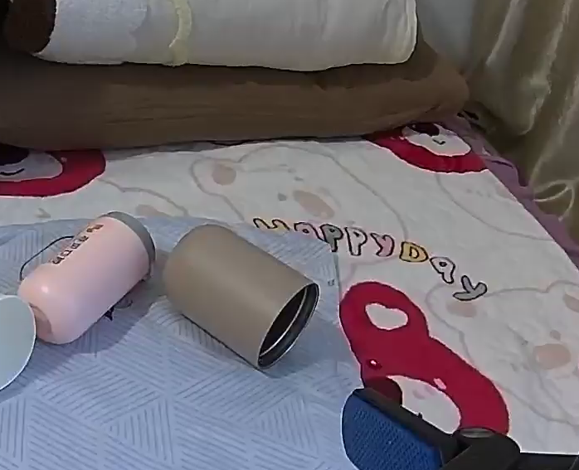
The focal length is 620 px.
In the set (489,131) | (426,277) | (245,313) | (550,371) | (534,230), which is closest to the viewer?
(245,313)

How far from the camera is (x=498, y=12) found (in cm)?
122.4

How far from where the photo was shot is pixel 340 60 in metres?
0.75

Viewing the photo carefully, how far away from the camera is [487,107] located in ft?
4.38

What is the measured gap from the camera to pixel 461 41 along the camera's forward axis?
1.34 m

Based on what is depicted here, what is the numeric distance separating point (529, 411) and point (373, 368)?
0.16 metres

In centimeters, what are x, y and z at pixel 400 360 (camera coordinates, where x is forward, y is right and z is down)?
(54.5, 10.3, 11.1)

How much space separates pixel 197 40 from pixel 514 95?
2.853 ft

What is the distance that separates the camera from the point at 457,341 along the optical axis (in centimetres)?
57.6

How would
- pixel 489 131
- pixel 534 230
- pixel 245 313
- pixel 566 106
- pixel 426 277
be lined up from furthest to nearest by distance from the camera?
1. pixel 489 131
2. pixel 566 106
3. pixel 534 230
4. pixel 426 277
5. pixel 245 313

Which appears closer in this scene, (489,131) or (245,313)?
(245,313)

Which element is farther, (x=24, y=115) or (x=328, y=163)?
(x=328, y=163)

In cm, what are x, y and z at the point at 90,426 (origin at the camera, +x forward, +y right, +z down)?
(39.1, -13.3, 13.2)

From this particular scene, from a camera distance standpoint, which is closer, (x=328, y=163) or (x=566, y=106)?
(x=328, y=163)

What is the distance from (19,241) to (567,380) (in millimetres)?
548

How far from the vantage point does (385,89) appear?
2.590 feet

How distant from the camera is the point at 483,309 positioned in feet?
2.04

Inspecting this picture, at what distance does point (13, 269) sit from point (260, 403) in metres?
0.24

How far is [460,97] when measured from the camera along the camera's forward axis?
836 mm

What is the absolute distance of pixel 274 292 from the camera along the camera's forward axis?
0.43 m

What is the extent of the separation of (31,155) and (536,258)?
616 millimetres

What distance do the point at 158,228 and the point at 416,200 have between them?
1.088 feet

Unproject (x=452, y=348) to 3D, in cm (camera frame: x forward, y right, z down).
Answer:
(57.0, 15.9, 10.5)
